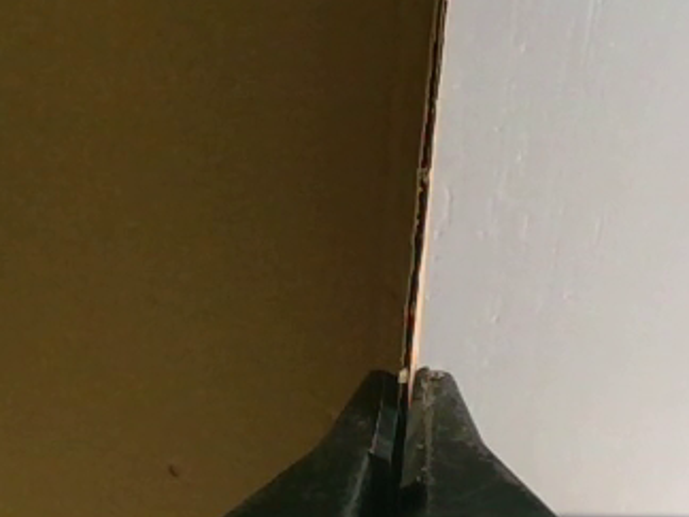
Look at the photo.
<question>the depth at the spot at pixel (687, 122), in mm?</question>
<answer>From the lens, the spot at pixel (687, 122) is about 529 mm away.</answer>
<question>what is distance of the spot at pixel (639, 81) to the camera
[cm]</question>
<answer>Seen from the camera, the spot at pixel (639, 81) lies at a depth of 53.1 cm.</answer>
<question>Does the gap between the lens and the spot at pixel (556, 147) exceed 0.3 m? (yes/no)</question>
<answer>Yes.</answer>
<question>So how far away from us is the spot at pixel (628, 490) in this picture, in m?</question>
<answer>The spot at pixel (628, 490) is at a depth of 0.579 m.</answer>
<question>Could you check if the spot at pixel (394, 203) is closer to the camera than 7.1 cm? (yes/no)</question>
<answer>No.</answer>
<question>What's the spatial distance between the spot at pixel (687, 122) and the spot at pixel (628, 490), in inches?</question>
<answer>The segment joining the spot at pixel (687, 122) and the spot at pixel (628, 490) has a length of 9.4 in.</answer>
